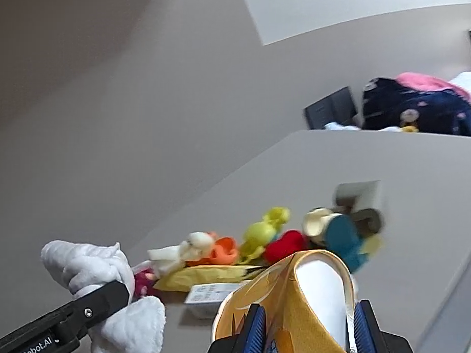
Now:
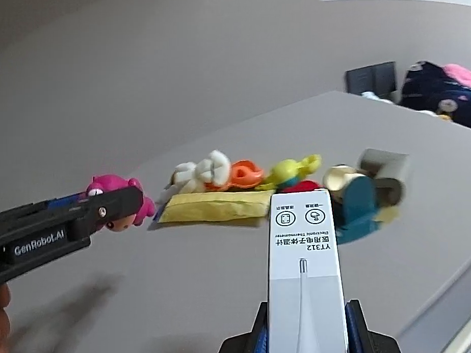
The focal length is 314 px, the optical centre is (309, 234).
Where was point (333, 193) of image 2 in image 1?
[314, 239]
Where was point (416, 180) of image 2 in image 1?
[392, 203]
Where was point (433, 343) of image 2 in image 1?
[451, 350]
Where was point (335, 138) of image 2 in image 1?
[307, 179]
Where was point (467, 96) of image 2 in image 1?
[426, 101]
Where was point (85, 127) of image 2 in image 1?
[68, 220]
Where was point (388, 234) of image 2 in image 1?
[376, 263]
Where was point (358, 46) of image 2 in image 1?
[309, 80]
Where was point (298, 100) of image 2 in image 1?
[265, 149]
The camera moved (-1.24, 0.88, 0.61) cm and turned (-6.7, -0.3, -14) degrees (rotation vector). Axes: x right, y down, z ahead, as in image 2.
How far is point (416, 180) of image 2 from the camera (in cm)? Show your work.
Match in image 1: (392, 203)
Lens distortion: too large to triangulate
Depth by eye ≈ 34.8 cm
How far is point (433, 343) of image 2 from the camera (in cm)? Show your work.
Match in image 1: (451, 350)
Lens distortion: too large to triangulate
Depth by eye ≈ 31.1 cm
